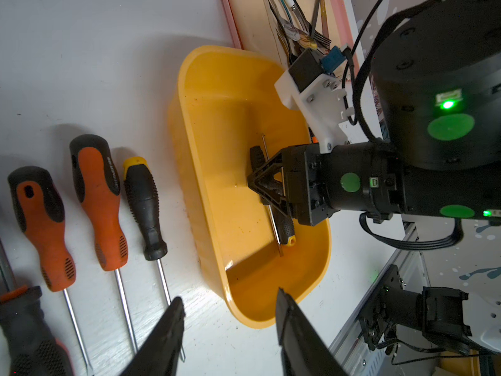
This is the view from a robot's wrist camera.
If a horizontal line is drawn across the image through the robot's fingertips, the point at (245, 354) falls below it.
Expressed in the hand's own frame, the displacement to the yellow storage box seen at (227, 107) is 5mm to the left, 48mm up and 218mm forward.
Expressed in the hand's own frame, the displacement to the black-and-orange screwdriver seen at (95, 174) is 100mm to the left, 24mm up and 80mm forward.
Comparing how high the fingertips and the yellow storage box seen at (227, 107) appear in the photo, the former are lower.
